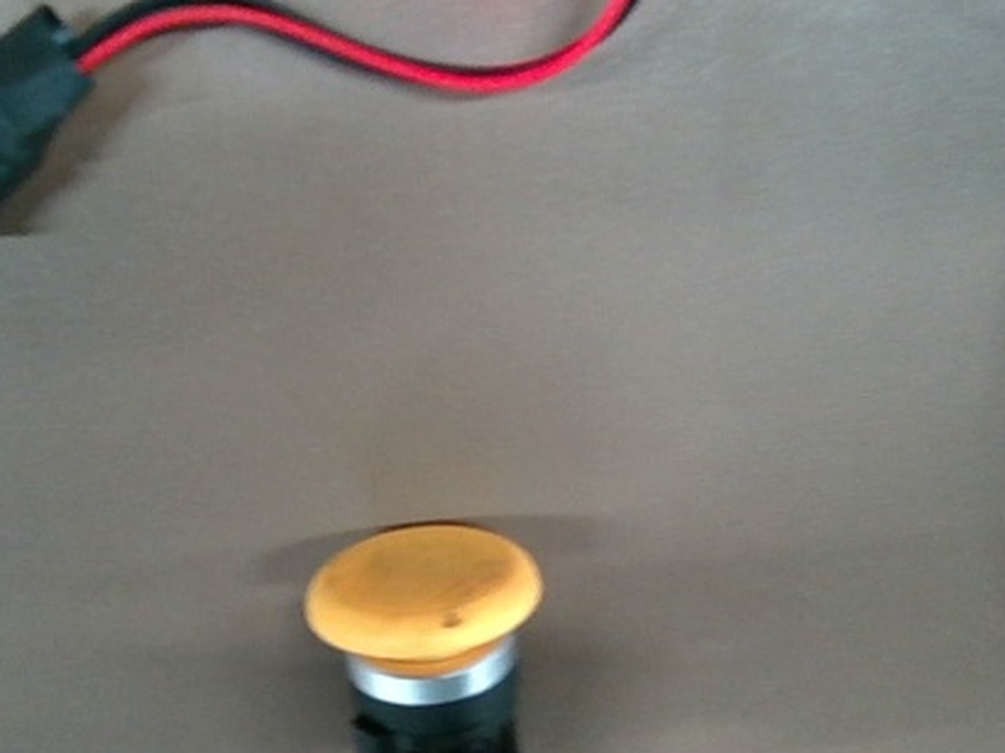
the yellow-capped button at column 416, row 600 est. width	39 millimetres.
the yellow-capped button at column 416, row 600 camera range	156 millimetres.
